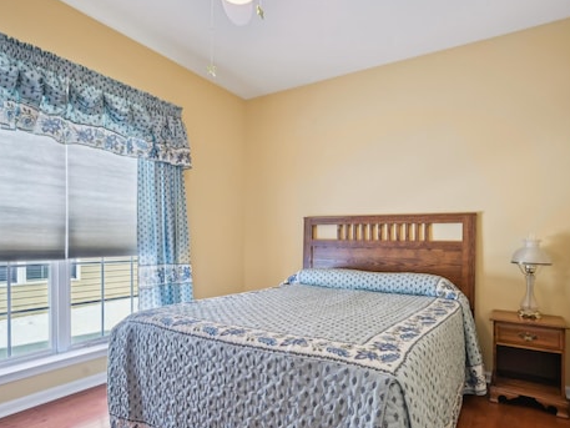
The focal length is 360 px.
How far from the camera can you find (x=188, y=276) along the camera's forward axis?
10.5 feet

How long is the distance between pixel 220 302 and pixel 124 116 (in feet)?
5.27

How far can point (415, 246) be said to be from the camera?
303 cm

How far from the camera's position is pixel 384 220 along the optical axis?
323cm

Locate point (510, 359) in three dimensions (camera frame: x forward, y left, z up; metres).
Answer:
(2.69, -1.69, -1.10)

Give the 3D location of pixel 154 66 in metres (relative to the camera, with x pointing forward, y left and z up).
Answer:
(3.09, 1.10, 1.23)

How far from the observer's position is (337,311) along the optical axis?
203 cm

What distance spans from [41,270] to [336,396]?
2.25 meters

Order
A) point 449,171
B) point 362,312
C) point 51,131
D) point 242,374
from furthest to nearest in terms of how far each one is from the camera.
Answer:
1. point 449,171
2. point 51,131
3. point 362,312
4. point 242,374

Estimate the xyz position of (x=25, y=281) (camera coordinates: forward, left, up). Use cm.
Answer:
(241, 173, -45)

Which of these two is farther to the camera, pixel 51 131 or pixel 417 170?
pixel 417 170

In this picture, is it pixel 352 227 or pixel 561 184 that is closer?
pixel 561 184

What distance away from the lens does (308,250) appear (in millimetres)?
3600

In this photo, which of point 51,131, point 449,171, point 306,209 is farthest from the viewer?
point 306,209

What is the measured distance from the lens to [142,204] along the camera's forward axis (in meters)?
2.96

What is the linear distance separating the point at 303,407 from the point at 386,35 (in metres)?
2.71

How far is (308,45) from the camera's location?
119 inches

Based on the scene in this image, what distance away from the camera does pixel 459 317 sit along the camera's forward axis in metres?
2.24

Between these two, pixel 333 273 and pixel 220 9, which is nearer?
pixel 220 9

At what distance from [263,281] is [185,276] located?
1.02 meters

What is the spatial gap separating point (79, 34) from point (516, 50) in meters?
3.21

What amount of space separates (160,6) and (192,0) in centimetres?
26

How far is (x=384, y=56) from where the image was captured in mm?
3199
